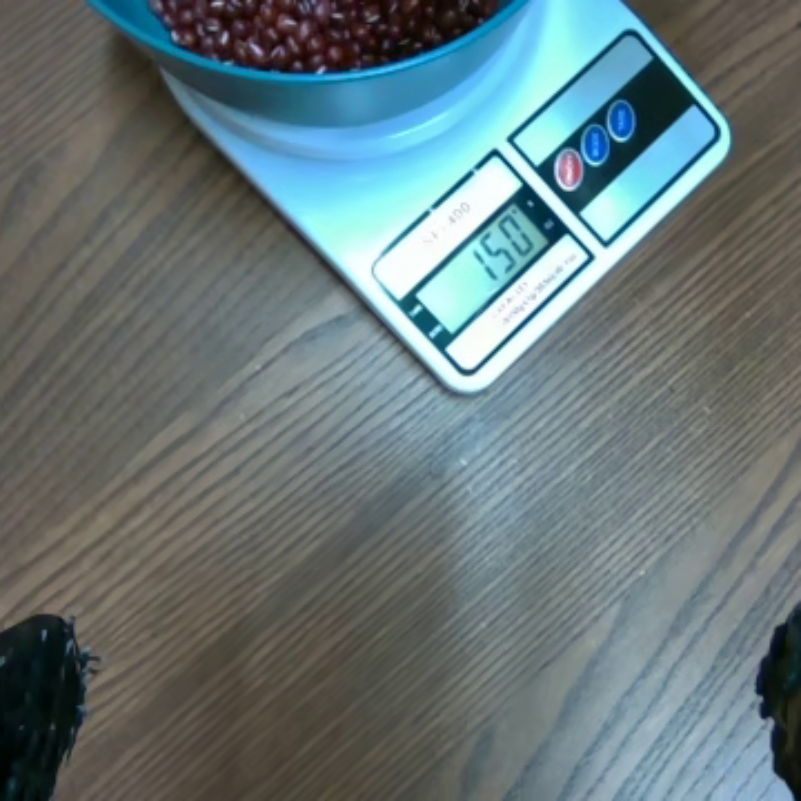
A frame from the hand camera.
Operator: Looking at the display at pixel x=508, y=243, how wide is it? Roughly is fine.
Robot: 2 cm
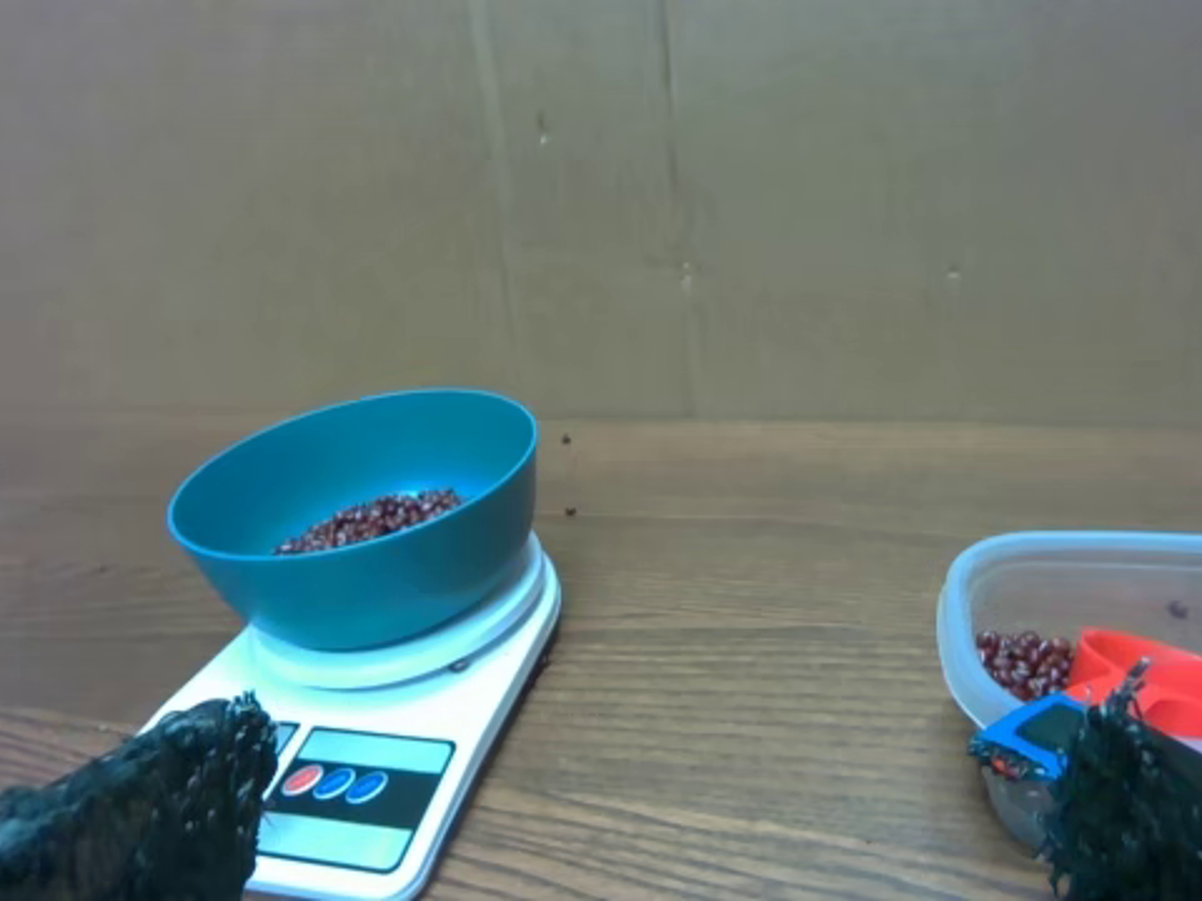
Operator: Looking at the bowl at pixel x=361, y=596, how wide is it? Roughly is fine.
Robot: 14 cm
